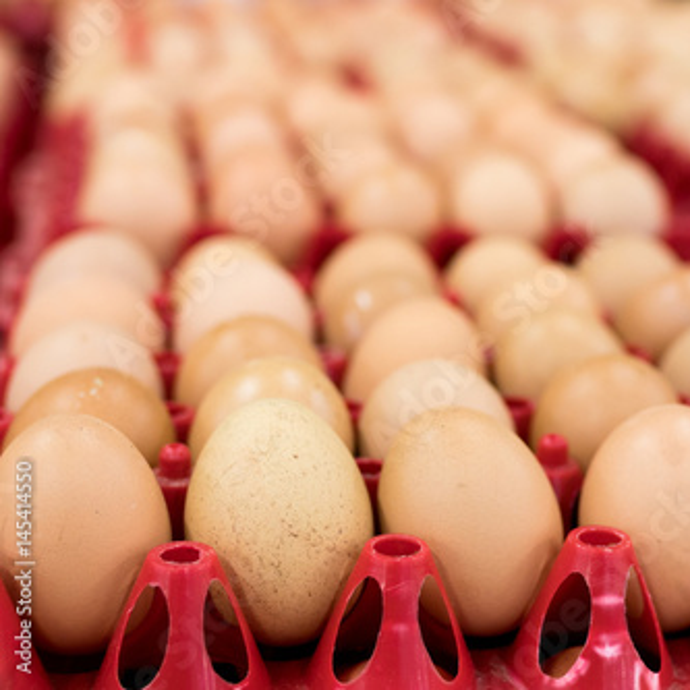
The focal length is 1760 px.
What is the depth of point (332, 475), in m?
0.41
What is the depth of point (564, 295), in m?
0.55
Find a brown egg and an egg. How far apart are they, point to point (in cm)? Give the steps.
Brown egg: pixel (473, 512), depth ~ 40.6 cm
Egg: pixel (280, 514), depth ~ 40.0 cm
Offset across the image ~ 4.4 cm
Depth offset = 40.6 - 40.0 = 0.6 cm
Distance = sqrt(offset across the image**2 + depth offset**2) = sqrt(4.4**2 + 0.6**2) = 4.4 cm
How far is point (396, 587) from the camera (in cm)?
39.0
